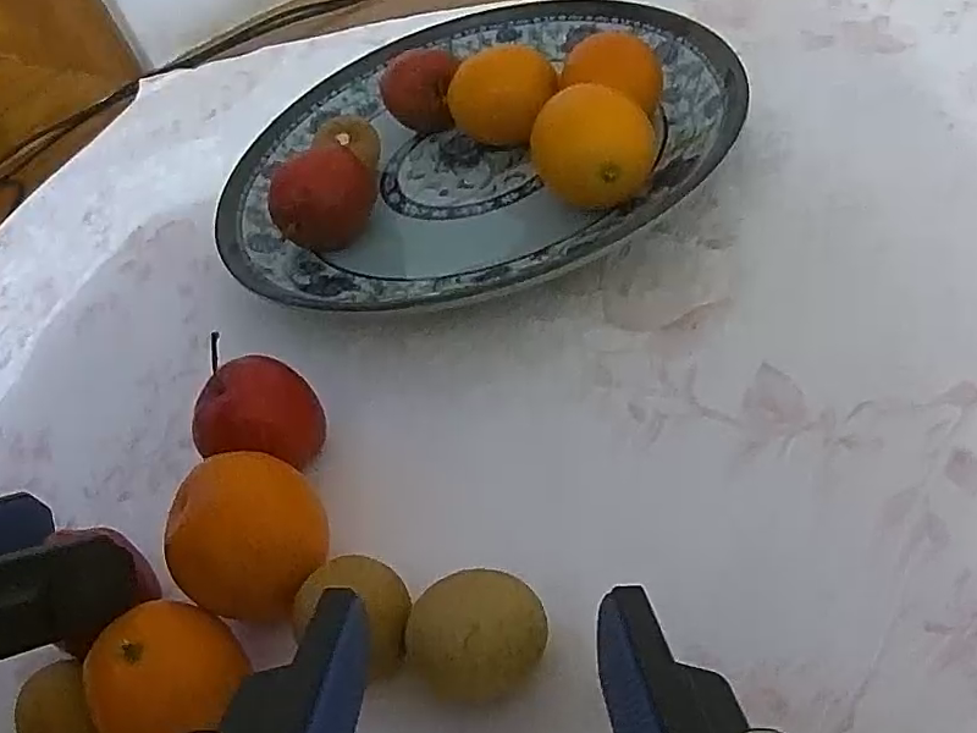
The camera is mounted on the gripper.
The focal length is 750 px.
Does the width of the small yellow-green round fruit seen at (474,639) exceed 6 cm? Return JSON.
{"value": false}

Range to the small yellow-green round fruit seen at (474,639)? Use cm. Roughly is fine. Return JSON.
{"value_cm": 12}

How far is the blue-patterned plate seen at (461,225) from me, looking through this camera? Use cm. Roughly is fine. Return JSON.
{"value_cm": 22}

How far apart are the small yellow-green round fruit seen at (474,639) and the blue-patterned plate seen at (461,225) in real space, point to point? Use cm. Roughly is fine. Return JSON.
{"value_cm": 13}

